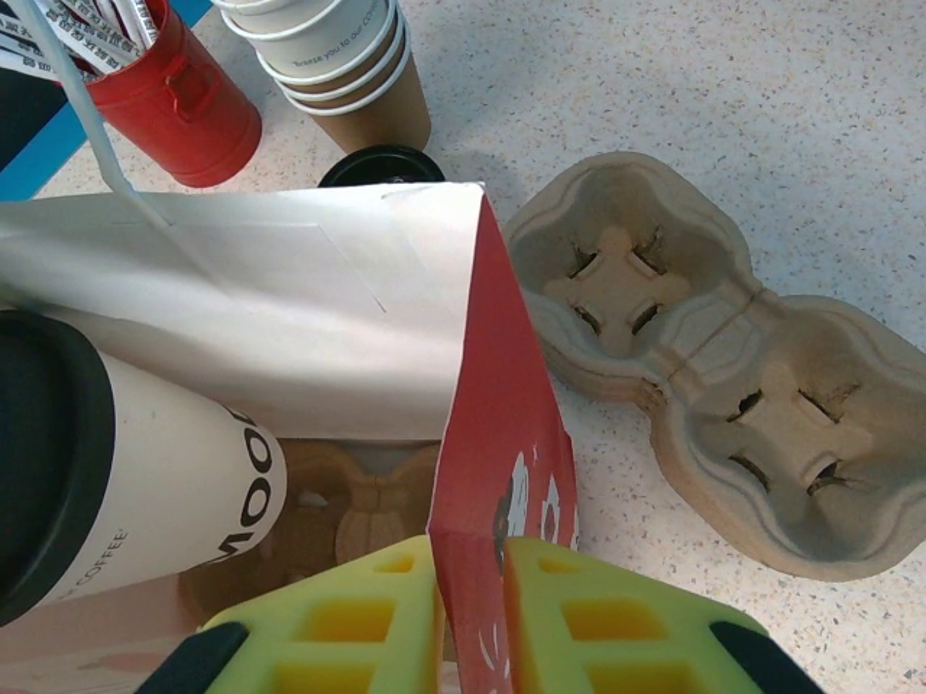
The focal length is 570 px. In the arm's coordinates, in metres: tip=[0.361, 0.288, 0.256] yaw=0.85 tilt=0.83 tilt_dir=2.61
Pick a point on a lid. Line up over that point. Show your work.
Lid: pixel (55, 393)
Going straight down, the gripper lands at: (473, 563)
Gap right in the picture ≈ -0.113 m
Gap up in the picture ≈ 0.042 m
Picture right, in the arm's axes = (cos(yaw), sin(yaw)) = (cos(0.85), sin(0.85)) = (0.660, 0.751)
Picture up, in the arm's axes = (-sin(yaw), cos(yaw)) = (-0.751, 0.660)
Move = gap right × picture right + gap up × picture up = -0.113 × (0.660, 0.751) + 0.042 × (-0.751, 0.660) = (-0.106, -0.057) m
New position = tip + move = (0.361, 0.288) + (-0.106, -0.057) = (0.255, 0.231) m
Distance to move = √((-0.106)² + (-0.057)²) = 0.120 m
Lined up to begin with (within 0.02 m)? 0.120 ≥ 0.02, so no
